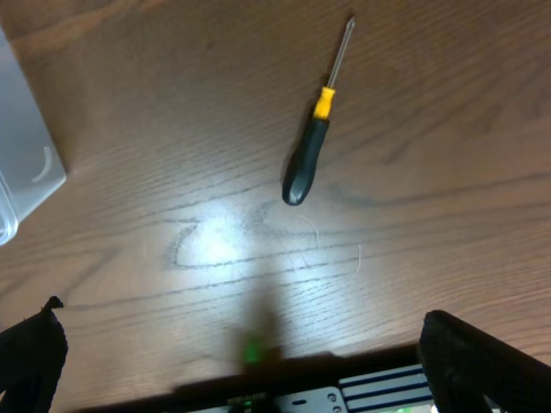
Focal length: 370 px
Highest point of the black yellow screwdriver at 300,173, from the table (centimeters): 1.6
